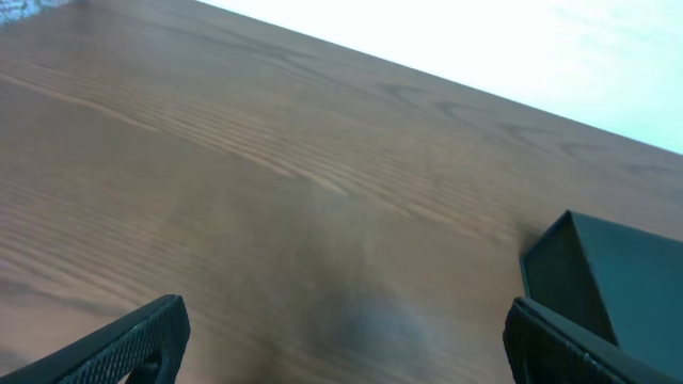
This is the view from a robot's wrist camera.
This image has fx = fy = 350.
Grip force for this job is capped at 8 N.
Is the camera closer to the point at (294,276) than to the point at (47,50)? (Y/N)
Y
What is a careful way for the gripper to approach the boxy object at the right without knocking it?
Slowly, from above, with jaws open
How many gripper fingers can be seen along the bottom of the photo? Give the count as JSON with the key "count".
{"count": 2}
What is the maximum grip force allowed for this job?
8 N
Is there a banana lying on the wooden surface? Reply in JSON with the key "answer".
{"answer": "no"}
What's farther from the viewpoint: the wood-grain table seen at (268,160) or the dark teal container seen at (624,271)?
wood-grain table
